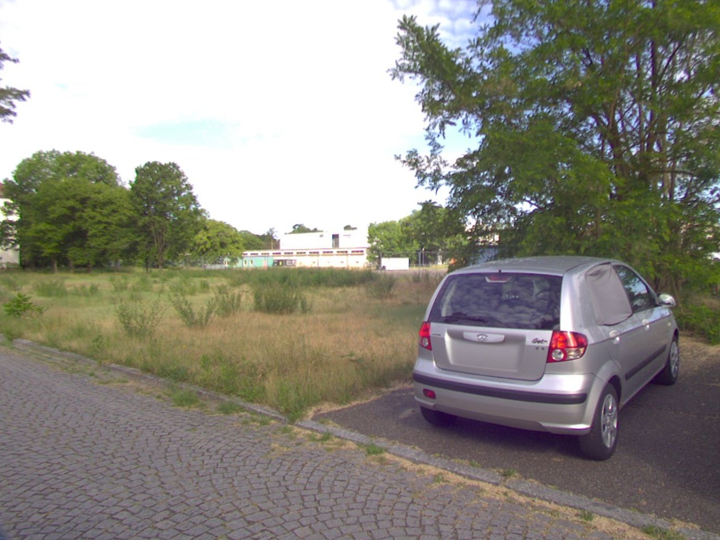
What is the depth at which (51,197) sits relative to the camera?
64560mm

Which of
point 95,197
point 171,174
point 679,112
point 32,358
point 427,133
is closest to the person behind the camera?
point 679,112

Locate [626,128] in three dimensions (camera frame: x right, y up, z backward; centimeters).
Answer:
(510, 262, -982)

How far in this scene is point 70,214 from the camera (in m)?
63.8

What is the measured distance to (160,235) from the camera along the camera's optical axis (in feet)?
187

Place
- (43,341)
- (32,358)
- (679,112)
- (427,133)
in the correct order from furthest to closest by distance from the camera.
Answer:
(427,133) > (43,341) > (32,358) > (679,112)

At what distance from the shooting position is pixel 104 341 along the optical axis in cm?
934

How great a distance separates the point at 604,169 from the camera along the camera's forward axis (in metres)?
6.82

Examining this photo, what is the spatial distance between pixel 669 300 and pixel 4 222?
297 feet

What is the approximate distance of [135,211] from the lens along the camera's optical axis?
57.6 metres

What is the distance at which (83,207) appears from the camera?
64630 mm

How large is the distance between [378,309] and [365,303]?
1639mm

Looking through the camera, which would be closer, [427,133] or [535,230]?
[535,230]

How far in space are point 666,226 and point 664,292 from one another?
232 centimetres

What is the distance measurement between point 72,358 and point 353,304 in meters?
8.42

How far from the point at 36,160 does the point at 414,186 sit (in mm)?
84770

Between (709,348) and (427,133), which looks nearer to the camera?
(709,348)

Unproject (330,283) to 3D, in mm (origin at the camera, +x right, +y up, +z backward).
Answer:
(-1225, -577, -23951)

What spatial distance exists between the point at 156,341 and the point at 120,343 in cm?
70

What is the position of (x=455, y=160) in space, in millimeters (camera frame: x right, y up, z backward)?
(2080, 2297, -11355)

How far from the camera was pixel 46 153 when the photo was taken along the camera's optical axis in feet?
267

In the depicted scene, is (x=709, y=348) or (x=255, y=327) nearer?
(x=709, y=348)

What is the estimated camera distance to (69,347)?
9702 millimetres
